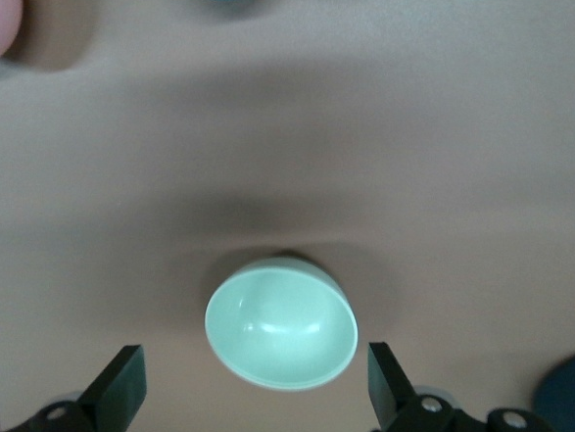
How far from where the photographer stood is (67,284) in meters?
0.409

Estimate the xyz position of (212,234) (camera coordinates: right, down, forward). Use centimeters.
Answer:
(-7.2, 1.8, 36.1)

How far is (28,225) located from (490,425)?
0.428 meters

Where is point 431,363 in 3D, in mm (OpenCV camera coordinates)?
(150, 154, 397)

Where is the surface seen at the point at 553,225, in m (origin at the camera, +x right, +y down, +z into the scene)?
(0.223, 0.008, 0.317)

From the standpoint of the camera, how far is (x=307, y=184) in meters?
0.328

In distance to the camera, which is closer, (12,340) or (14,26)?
(14,26)

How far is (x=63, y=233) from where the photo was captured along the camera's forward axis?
14.99 inches

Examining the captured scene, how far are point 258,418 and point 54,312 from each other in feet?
0.892

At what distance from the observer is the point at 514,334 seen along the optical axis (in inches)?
14.50

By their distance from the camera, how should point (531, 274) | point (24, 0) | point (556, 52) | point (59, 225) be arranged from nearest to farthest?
point (556, 52)
point (24, 0)
point (531, 274)
point (59, 225)

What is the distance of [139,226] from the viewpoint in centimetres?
36.6

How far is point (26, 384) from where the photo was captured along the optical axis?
490 mm

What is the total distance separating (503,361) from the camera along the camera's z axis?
0.384 metres

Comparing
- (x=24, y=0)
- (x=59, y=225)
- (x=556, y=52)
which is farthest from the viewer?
(x=59, y=225)

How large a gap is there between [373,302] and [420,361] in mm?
91

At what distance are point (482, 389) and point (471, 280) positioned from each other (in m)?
0.141

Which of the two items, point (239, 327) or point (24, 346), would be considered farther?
point (24, 346)

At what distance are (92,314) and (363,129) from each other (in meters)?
0.356

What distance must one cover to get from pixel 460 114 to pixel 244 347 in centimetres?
28.7

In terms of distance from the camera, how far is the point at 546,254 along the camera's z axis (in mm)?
329

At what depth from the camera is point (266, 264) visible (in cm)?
32.4

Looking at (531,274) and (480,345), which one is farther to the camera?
(480,345)
